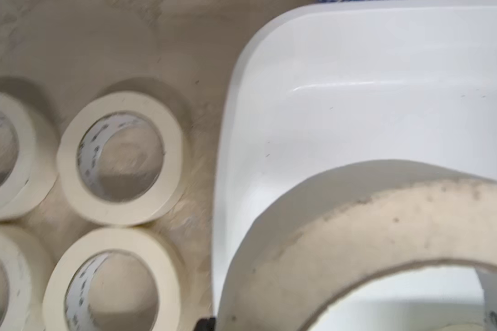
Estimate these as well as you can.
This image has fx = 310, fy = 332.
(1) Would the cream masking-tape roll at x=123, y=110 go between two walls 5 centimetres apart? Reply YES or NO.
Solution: NO.
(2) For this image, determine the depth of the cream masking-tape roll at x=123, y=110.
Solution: 28.2 centimetres.
